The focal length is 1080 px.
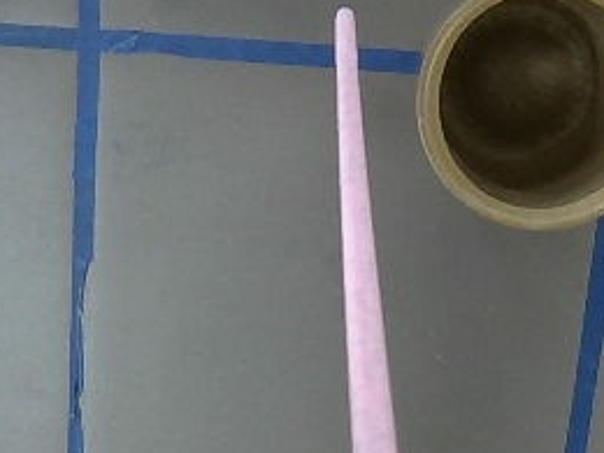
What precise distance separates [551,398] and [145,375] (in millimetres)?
194

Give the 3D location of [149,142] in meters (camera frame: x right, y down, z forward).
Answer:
(-0.070, -0.038, 0.499)

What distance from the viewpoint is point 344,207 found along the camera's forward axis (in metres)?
0.243

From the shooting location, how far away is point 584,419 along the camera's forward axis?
0.503 meters

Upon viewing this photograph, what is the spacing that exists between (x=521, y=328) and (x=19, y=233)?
0.787 ft

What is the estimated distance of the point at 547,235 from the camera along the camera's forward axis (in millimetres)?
488

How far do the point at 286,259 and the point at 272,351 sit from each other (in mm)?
46

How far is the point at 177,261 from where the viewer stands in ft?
1.667

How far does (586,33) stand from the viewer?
44.3cm

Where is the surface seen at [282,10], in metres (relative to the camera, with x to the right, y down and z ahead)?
(-0.009, -0.095, 0.481)

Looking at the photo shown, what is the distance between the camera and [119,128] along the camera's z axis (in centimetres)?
49.9

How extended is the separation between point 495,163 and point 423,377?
11.1 centimetres

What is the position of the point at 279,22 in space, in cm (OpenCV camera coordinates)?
(-1.0, -9.0, 48.2)

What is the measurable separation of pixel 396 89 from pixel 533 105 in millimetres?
60

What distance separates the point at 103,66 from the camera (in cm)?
49.4

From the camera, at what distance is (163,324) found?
51.5 cm

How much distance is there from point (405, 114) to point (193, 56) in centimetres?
9.8

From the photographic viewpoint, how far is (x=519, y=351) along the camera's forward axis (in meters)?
0.500
